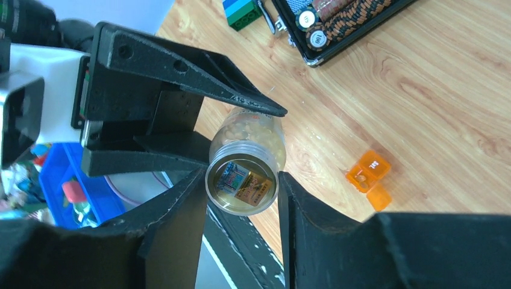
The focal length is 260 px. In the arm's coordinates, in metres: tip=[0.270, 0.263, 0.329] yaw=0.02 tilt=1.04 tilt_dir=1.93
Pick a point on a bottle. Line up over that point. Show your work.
Bottle: pixel (247, 150)
Going straight down, the gripper lands at: (349, 165)
Gap right in the picture ~ 0.009 m (measured parallel to the ground, though from here the point appears left of the landing spot)
Gap up in the picture ~ 0.013 m
Picture right, in the arm's axes = (cos(yaw), sin(yaw)) = (cos(0.02), sin(0.02)) = (1.000, 0.020)
Picture up, in the arm's axes = (-sin(yaw), cos(yaw)) = (-0.020, 1.000)
Move = gap right * picture right + gap up * picture up = 0.009 * (1.000, 0.020) + 0.013 * (-0.020, 1.000) = (0.009, 0.013) m
Target = tip + move = (0.270, 0.263) + (0.009, 0.013) = (0.279, 0.276) m
Length of the move = sqrt(0.009**2 + 0.013**2) = 0.016 m
Lined up already (within 0.02 m)? 0.016 < 0.02, so yes
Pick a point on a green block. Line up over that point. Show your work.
Green block: pixel (249, 12)
Going straight down, the gripper lands at: (349, 165)
Gap right in the picture ~ -0.169 m
Gap up in the picture ~ 0.297 m
Picture right, in the arm's axes = (cos(yaw), sin(yaw)) = (cos(0.02), sin(0.02)) = (1.000, 0.020)
Picture up, in the arm's axes = (-sin(yaw), cos(yaw)) = (-0.020, 1.000)
Move = gap right * picture right + gap up * picture up = -0.169 * (1.000, 0.020) + 0.297 * (-0.020, 1.000) = (-0.175, 0.294) m
Target = tip + move = (0.270, 0.263) + (-0.175, 0.294) = (0.095, 0.557) m
Length of the move = sqrt((-0.175)**2 + 0.294**2) = 0.342 m
Lined up already (within 0.02 m)? 0.342 >= 0.02, so no
